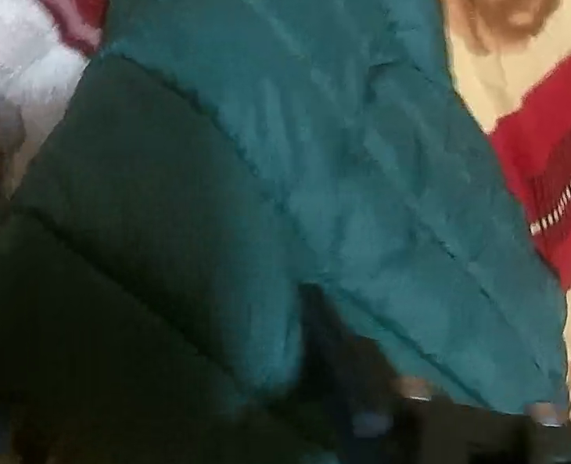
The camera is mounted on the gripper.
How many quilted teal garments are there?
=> There is one quilted teal garment.
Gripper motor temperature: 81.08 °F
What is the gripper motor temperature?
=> The gripper motor temperature is 81.08 °F.
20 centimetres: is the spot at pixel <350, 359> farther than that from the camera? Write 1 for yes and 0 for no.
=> 0
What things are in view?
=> Quilted teal garment, patterned fabric, dark blurry gripper
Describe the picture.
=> A close, blurry view shows a dark teal quilted garment lying on patterned red, cream and white fabric, with a dark object at the bottom edge.
